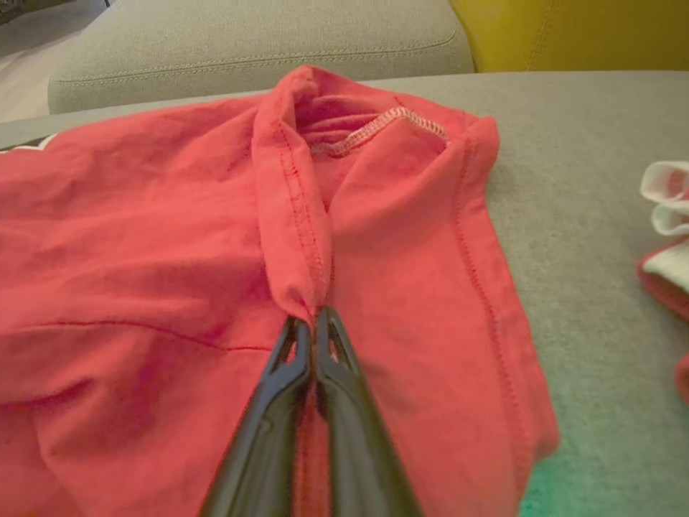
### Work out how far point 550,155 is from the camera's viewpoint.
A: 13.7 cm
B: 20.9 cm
B

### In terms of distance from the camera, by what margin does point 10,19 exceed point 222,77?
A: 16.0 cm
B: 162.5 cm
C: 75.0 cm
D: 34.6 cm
B

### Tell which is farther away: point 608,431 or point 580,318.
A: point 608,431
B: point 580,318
B

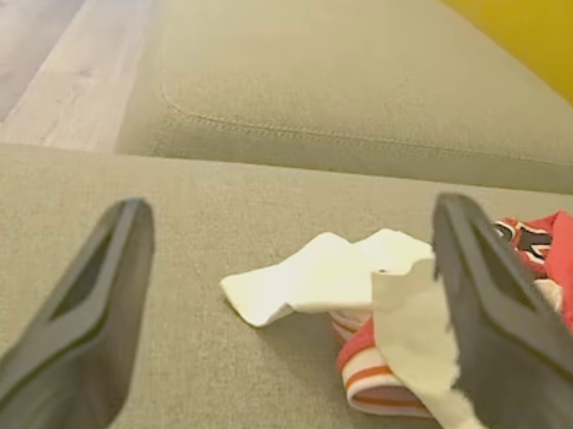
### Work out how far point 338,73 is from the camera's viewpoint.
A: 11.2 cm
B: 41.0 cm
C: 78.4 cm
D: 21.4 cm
C

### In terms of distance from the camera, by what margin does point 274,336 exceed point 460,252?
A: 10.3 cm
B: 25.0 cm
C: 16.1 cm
B

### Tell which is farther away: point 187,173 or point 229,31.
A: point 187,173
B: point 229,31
B

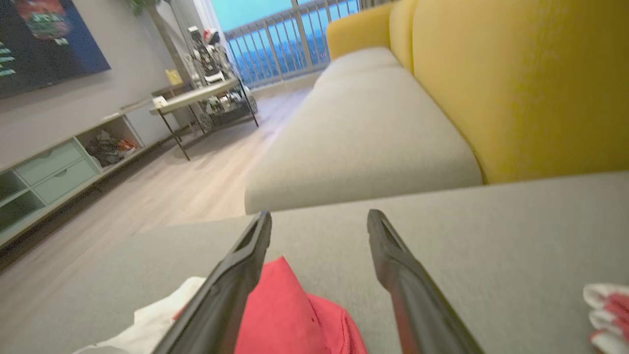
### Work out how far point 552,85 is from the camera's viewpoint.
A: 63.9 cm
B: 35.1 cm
B

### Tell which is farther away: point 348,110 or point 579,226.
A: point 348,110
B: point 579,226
A

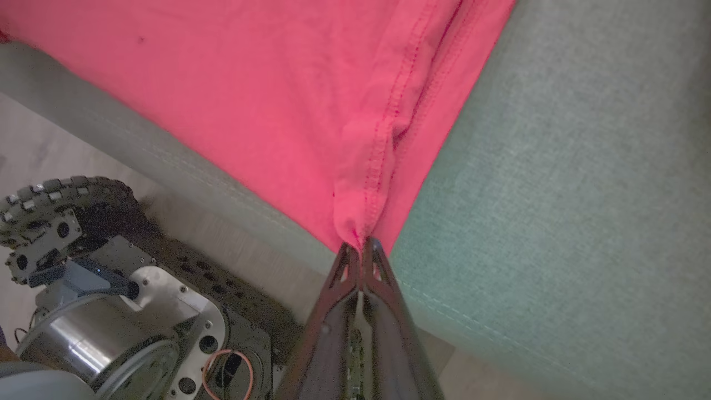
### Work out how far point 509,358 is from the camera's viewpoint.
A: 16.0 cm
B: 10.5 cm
A

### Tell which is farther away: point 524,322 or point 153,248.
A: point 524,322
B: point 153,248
B

